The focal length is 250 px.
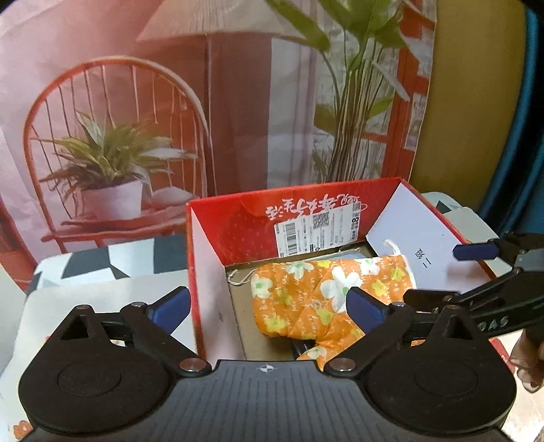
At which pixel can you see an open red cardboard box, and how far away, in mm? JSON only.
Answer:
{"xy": [238, 224], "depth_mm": 308}

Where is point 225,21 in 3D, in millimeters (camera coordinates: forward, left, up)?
(300, 68, 329)

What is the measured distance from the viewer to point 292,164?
51.4 cm

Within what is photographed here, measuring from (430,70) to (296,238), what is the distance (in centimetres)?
51.0

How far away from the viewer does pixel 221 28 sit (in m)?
0.307

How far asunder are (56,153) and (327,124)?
539 mm

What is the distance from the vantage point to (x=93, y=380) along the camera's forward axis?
0.145 ft

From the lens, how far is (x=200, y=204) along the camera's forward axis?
0.277m

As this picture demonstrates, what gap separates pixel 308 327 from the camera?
0.220 metres

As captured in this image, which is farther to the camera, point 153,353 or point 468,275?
point 468,275

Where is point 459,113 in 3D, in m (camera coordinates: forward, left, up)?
(0.453, -0.480, 0.288)

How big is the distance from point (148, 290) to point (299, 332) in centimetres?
22.5

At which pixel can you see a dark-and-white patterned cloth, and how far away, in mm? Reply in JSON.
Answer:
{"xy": [92, 262], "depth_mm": 364}

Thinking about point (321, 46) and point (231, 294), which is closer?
point (231, 294)

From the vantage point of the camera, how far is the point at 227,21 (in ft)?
0.989

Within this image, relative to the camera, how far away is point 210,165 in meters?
0.470

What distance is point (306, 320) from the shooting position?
8.82 inches

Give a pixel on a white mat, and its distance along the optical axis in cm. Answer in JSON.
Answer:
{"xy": [102, 299], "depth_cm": 30.7}

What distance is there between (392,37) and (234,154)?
1.349 feet

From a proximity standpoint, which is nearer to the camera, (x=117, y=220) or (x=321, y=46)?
(x=321, y=46)
